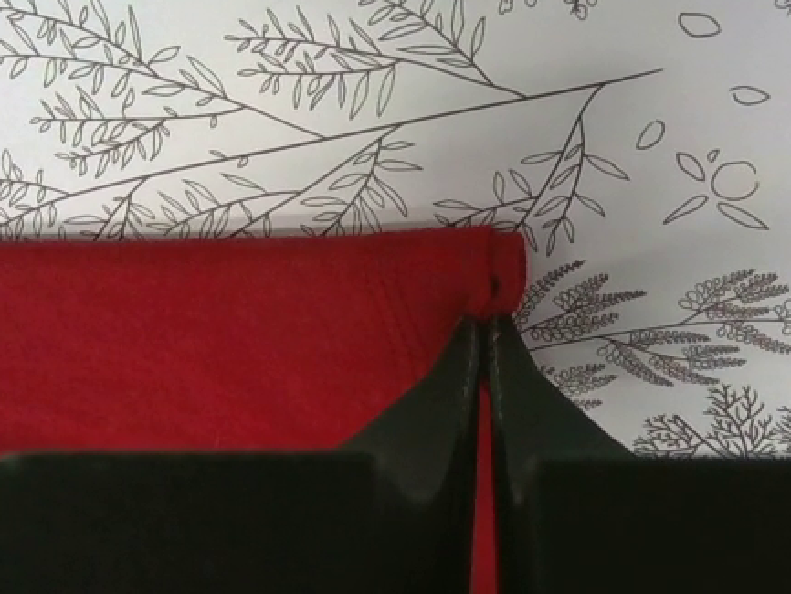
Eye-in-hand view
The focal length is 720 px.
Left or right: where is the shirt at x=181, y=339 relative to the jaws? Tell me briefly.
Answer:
From what I can see, left.
